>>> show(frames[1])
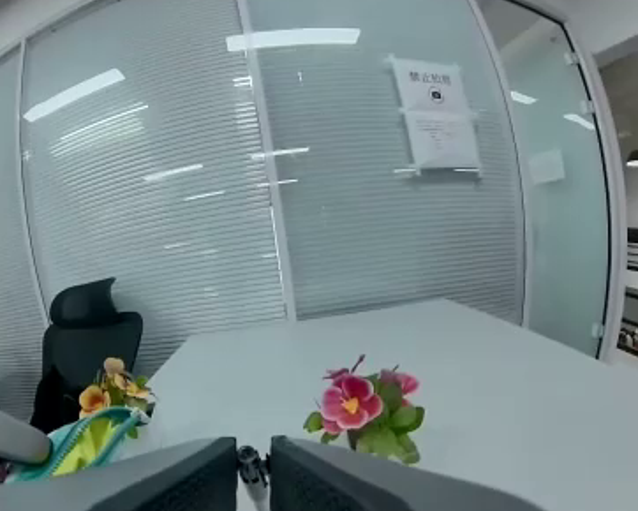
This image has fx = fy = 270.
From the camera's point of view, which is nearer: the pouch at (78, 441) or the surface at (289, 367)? the pouch at (78, 441)
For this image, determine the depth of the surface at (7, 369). approx. 69.4 centimetres
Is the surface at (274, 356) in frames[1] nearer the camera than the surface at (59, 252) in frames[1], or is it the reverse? the surface at (274, 356) in frames[1]
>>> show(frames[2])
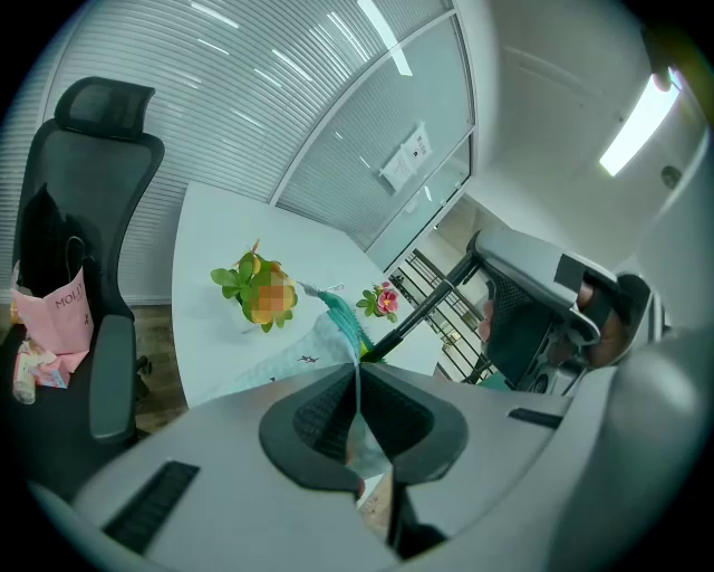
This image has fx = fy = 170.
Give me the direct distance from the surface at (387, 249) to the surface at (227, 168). approx. 187.7 centimetres
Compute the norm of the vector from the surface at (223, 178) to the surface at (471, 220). approx. 391.8 centimetres
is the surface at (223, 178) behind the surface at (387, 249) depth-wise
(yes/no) no
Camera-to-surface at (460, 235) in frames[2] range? approx. 328.6 centimetres
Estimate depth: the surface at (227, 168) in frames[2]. approx. 49.7 centimetres
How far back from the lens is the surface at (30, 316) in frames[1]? approx. 74.5 centimetres
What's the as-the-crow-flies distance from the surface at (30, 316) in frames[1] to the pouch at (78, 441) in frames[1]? approx. 128.4 centimetres
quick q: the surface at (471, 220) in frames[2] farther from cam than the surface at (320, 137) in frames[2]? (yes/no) yes
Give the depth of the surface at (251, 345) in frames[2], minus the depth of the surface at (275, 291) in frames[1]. -70.3 centimetres
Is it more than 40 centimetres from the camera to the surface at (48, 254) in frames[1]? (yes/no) yes
